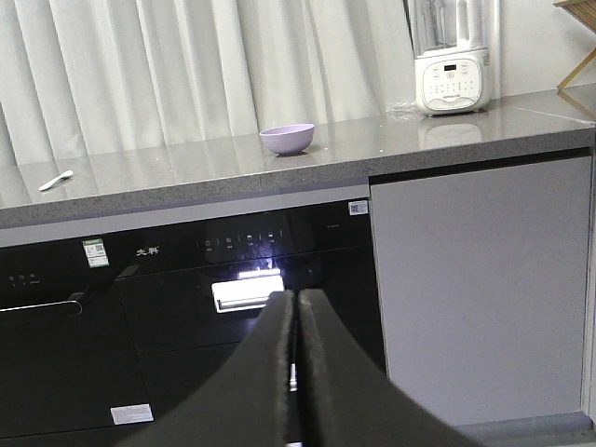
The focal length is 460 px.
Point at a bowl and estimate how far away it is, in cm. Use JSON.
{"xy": [286, 140], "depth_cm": 105.2}
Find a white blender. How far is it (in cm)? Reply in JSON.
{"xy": [450, 28], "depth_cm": 132.7}
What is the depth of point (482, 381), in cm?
113.4
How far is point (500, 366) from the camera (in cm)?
111.9
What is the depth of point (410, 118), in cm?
137.2
